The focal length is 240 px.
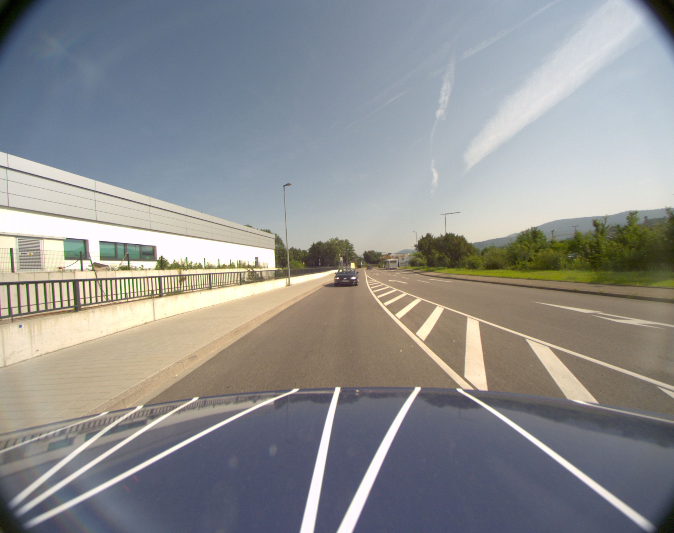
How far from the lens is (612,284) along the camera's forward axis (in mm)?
11070

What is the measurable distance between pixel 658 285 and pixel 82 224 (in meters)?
32.4

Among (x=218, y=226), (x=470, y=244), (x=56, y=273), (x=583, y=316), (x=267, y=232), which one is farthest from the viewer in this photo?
(x=267, y=232)

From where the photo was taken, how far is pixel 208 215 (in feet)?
94.6

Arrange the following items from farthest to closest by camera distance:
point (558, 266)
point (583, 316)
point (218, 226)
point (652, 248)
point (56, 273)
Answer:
1. point (218, 226)
2. point (558, 266)
3. point (652, 248)
4. point (56, 273)
5. point (583, 316)

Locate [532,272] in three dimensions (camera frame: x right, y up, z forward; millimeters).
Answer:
(16496, -280, 20099)

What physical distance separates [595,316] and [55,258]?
23.2 meters

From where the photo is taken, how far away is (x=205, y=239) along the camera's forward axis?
2864 centimetres

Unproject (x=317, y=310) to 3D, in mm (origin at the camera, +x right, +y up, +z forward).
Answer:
(-777, -1591, 9045)

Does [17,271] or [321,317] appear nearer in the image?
[321,317]

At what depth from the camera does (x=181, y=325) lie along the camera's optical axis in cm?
709

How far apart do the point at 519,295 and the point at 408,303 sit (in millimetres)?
5583

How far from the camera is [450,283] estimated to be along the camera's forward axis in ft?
62.2

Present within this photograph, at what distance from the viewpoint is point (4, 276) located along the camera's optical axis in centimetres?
1076

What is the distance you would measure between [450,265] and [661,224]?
22.1m

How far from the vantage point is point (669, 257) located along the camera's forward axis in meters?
14.2

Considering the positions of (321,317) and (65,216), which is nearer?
(321,317)

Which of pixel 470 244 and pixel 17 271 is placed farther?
pixel 470 244

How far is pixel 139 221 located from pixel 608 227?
1551 inches

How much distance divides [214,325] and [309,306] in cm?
405

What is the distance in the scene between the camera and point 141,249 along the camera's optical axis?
21.0 meters

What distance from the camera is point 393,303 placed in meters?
10.2

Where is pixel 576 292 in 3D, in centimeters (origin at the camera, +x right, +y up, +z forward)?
(1060, -104, 1051)
